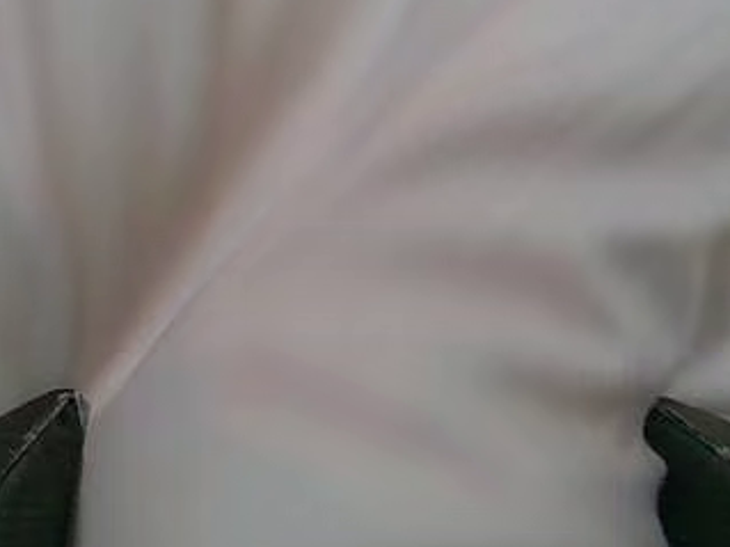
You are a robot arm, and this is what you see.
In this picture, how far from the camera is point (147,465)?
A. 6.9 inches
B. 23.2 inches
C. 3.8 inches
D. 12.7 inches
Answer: C
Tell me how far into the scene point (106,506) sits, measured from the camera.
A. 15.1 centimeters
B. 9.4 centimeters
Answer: B
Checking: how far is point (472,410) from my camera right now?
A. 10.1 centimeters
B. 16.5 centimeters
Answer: A
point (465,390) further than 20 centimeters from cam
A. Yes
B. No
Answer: B
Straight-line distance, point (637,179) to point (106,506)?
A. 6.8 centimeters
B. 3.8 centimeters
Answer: A
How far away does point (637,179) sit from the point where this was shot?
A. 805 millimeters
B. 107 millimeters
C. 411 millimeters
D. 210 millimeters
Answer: B
